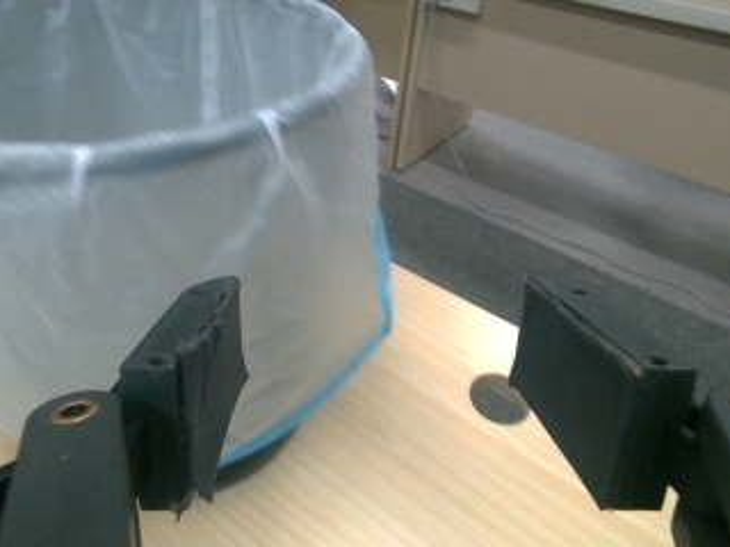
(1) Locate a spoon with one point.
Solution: This photo doesn't show any spoon.
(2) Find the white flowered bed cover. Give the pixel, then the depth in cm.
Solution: I don't see a white flowered bed cover.
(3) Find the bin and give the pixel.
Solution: (80,229)
